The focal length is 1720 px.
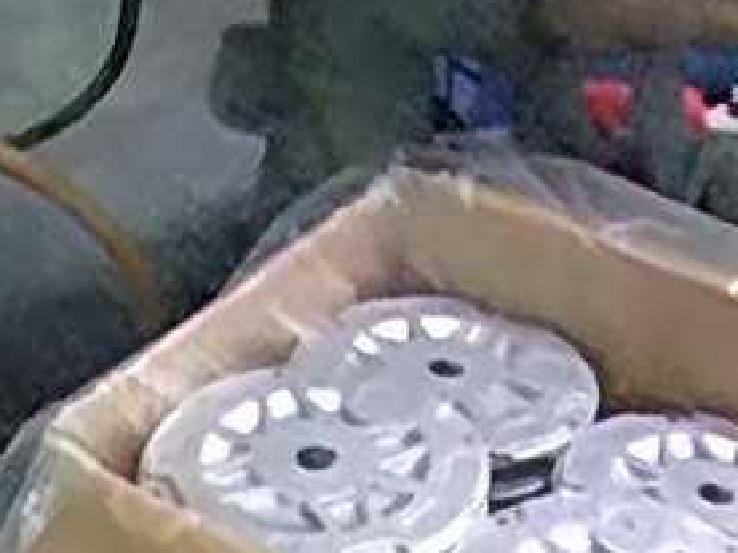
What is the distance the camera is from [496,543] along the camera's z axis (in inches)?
26.38

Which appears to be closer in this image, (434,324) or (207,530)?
(207,530)

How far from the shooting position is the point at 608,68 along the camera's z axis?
3.596 feet

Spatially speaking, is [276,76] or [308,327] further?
[276,76]

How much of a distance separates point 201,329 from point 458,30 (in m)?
0.286

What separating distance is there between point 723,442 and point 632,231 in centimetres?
12.4

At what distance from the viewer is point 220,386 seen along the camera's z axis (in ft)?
2.463

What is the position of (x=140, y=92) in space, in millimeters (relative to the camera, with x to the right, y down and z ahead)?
(-171, -139, 1344)

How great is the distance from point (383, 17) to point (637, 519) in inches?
14.71

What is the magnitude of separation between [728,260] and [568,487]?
162 mm

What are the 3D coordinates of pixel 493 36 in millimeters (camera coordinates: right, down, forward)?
(70, -134, 967)

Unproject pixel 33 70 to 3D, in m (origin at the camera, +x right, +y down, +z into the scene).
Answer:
(-0.253, -0.155, 1.363)

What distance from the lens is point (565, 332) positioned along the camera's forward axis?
2.702 feet

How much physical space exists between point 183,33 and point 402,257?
529 mm

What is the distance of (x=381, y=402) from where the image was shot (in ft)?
2.450

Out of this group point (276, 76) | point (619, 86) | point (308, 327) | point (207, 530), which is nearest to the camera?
point (207, 530)

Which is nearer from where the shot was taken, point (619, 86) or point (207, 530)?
point (207, 530)

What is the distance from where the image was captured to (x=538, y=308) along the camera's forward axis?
32.62 inches

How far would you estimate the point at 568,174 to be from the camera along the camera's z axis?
2.857 feet

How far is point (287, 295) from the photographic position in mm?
808

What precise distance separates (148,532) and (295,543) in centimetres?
5.9

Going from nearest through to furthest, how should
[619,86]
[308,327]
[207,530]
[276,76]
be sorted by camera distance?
[207,530]
[308,327]
[276,76]
[619,86]

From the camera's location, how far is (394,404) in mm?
747
